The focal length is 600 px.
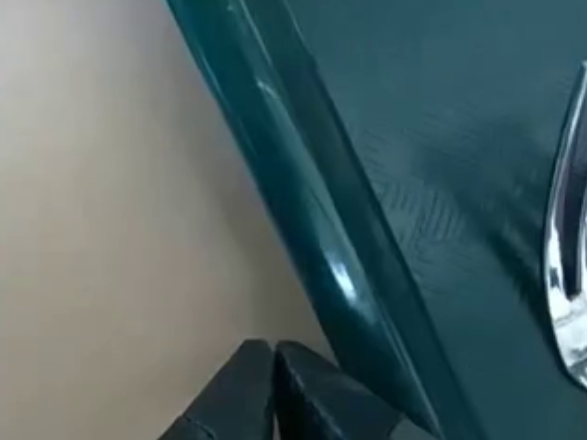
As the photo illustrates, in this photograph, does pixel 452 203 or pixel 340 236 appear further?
pixel 452 203

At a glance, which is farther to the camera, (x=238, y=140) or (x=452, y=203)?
(x=452, y=203)

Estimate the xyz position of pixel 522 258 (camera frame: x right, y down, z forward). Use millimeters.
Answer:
(50, 9, 140)

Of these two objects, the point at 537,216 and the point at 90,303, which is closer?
the point at 90,303

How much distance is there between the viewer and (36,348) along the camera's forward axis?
11.1cm

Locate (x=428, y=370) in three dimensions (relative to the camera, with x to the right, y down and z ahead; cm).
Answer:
(2.7, 3.1, 12.4)

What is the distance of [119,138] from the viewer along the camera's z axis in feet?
0.378

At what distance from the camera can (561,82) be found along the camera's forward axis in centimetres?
14.3

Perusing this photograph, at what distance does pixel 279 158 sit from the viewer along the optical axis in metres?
0.111

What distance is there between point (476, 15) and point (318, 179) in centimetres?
5.6

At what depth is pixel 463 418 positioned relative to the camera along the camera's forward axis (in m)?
0.130

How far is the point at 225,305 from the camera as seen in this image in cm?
11.9

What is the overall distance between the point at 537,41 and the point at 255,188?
2.93 inches

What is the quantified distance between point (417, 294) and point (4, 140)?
8.9cm

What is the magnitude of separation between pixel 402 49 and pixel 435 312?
5.6cm

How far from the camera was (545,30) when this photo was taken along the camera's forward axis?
0.143 metres

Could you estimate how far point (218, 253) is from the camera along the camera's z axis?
119 millimetres
